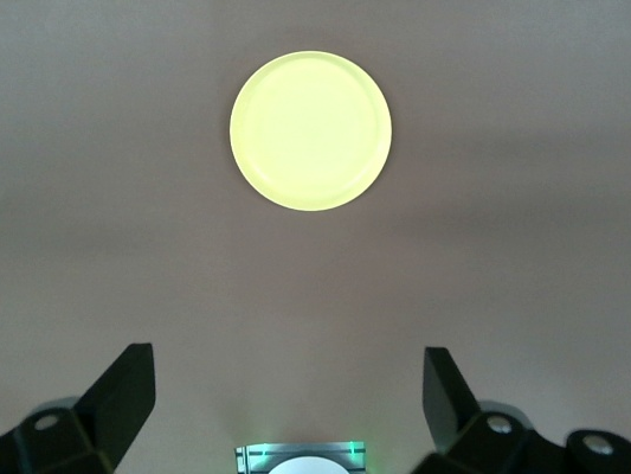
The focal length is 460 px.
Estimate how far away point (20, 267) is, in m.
0.583
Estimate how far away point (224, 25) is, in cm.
50.6
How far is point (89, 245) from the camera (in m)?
0.577
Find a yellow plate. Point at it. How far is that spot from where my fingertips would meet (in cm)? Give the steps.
Where the fingertips would meet: pixel (293, 358), depth ≈ 16.4 cm
Yellow plate: pixel (311, 123), depth ≈ 53.8 cm
Ahead = object depth - fingertip depth = 53.8 - 16.4 = 37.4 cm
Right of the fingertips ≈ -0.3 cm
Down from the fingertips ≈ -13.9 cm
Straight-line distance = √(ahead² + right² + down²) = √(37.4² + (-0.3)² + (-13.9)²) = 39.9 cm
